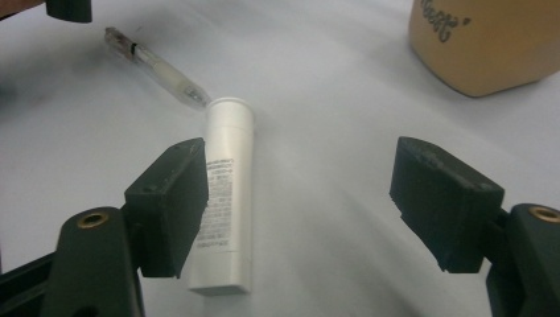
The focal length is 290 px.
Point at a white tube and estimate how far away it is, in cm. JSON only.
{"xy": [221, 260], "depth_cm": 10.4}
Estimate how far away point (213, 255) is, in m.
0.106
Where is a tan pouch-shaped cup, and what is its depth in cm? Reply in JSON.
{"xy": [485, 42], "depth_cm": 12.7}
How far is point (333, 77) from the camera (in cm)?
17.8
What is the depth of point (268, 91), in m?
0.179
